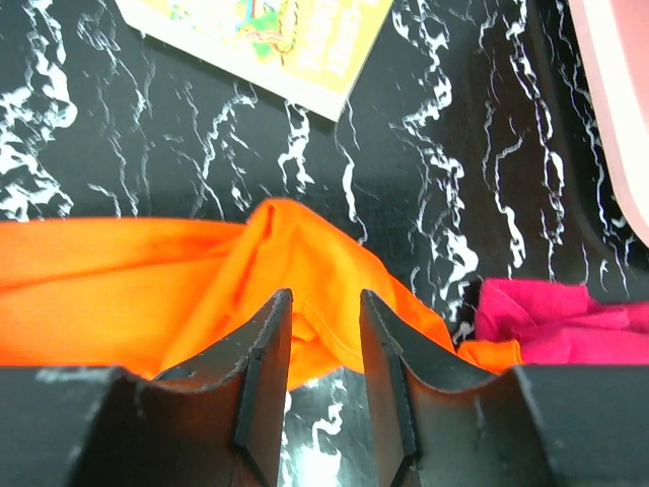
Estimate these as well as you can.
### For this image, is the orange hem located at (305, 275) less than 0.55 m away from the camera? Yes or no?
yes

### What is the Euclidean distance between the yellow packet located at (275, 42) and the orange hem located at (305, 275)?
Close to 0.192 m.

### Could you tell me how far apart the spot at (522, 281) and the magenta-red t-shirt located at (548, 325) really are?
roughly 0.042 m

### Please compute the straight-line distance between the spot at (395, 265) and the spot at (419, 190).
My estimate is 0.069 m.

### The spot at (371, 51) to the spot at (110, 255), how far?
Close to 0.278 m.

